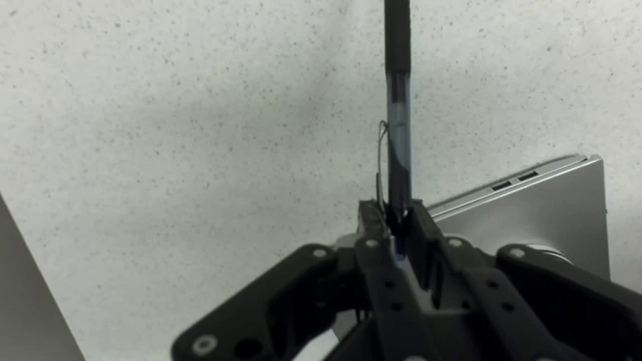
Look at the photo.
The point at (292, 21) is 0 millimeters above the tabletop.
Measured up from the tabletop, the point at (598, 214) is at 19 millimeters.
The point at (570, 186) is 18 millimeters above the tabletop.
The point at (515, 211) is 18 millimeters above the tabletop.
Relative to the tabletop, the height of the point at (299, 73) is 0 millimeters.
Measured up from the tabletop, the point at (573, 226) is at 18 millimeters.
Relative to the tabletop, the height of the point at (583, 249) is 19 millimeters.
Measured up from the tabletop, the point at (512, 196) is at 18 millimeters.
